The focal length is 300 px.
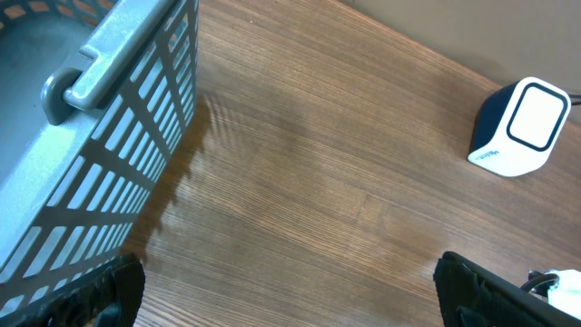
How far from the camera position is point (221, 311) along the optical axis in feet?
1.139

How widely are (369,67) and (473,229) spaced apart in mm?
290

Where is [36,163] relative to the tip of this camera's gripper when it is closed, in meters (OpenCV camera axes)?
(-0.091, -0.034, 0.010)

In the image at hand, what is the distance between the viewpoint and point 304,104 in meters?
0.427

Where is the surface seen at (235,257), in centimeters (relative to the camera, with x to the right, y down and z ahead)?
(-6.9, 11.5, 36.4)

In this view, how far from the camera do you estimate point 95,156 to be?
0.143m

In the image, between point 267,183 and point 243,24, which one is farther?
point 243,24

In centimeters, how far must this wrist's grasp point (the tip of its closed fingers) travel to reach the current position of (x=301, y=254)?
29.7

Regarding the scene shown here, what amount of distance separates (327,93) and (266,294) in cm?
28.9

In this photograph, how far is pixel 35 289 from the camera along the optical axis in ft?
0.465

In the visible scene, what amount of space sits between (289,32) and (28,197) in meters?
0.415

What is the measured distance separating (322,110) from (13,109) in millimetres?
374

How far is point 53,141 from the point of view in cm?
10.6

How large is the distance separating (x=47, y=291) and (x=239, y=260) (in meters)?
0.220

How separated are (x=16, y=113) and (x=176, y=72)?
0.247 metres

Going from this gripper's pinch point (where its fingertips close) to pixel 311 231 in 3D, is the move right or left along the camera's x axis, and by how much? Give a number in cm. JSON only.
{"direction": "right", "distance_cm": 2.8}

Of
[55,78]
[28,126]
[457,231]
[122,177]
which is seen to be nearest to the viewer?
[55,78]

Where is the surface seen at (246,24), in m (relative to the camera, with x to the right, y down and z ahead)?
(-0.067, -0.210, 0.438)

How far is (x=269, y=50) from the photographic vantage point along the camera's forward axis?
1.429 feet

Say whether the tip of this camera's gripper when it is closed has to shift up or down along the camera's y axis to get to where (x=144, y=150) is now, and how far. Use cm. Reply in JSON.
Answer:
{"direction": "up", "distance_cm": 4.5}

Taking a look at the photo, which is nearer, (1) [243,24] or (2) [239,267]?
(2) [239,267]

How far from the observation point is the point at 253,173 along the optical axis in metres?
0.391

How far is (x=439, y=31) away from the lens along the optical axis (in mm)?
466

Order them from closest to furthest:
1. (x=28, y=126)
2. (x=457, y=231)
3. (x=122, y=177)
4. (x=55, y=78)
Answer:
(x=55, y=78), (x=122, y=177), (x=28, y=126), (x=457, y=231)

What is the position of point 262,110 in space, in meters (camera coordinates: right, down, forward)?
(-0.040, -0.076, 0.413)

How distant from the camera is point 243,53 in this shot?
427 millimetres

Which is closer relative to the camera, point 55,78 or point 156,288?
point 55,78
